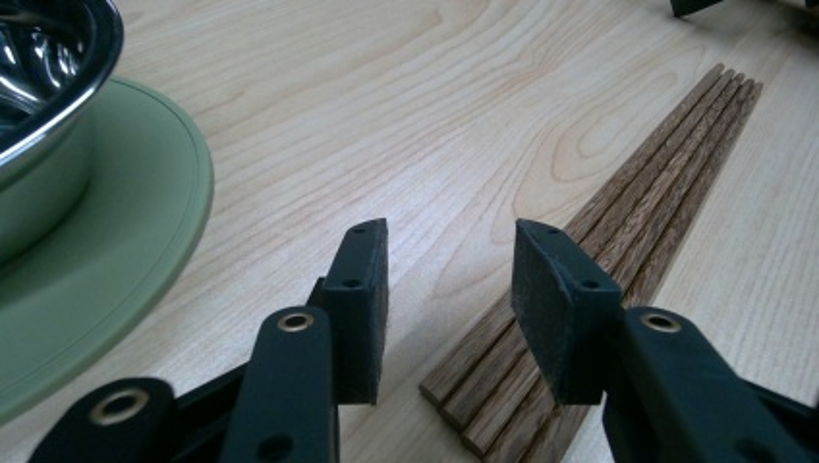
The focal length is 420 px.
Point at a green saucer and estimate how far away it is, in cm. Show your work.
Position in the image: (85, 282)
Edge pixels: (44, 239), (154, 300)
Size in pixels = √((154 - 44)² + (300 - 239)²) = 126 px
True size ≈ 3.9 cm
Depth = focal length · true size / size in pixels = 420 · 3.9 / 126 = 13.0 cm
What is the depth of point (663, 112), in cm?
25.8
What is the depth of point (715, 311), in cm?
17.8
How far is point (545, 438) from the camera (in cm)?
13.5
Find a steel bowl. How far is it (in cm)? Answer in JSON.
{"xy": [60, 35], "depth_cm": 15.3}
